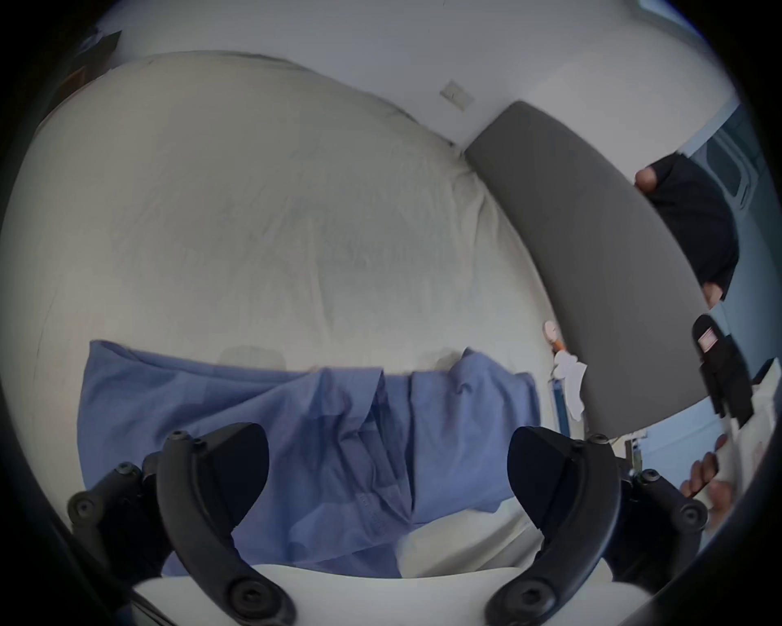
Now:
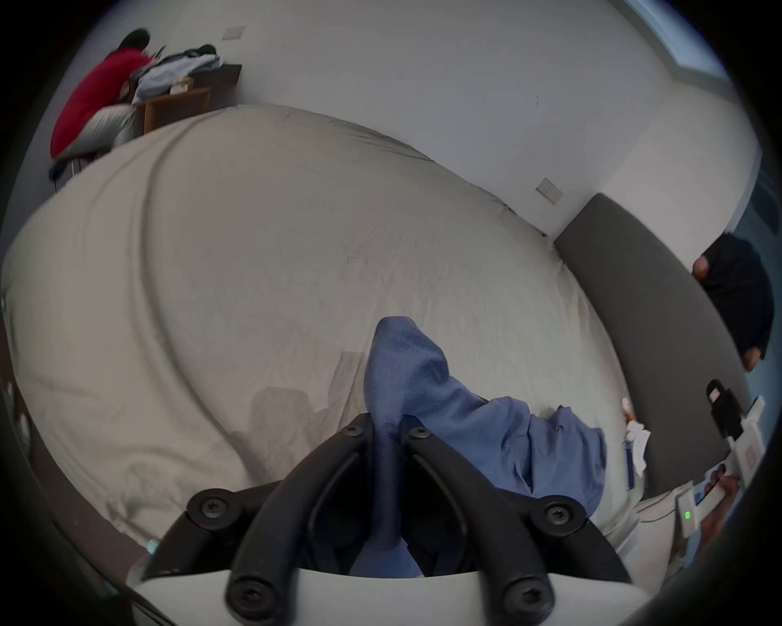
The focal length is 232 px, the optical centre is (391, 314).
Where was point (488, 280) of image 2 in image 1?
[301, 159]
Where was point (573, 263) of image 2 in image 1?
[484, 172]
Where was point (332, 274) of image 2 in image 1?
out of view
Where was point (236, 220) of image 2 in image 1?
out of view
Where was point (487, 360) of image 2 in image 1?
[228, 260]
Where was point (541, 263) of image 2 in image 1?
[431, 160]
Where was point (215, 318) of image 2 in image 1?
out of view
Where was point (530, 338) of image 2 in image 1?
[360, 227]
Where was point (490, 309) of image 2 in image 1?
[278, 189]
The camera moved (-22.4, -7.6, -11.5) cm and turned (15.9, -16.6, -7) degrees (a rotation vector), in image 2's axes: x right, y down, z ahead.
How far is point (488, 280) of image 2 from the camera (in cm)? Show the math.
Match in image 1: (301, 159)
Lens distortion: too large to triangulate
Estimated depth ≈ 46.7 cm
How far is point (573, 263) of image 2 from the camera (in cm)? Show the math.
Match in image 1: (484, 172)
Lens distortion: too large to triangulate
Estimated depth ≈ 103.2 cm
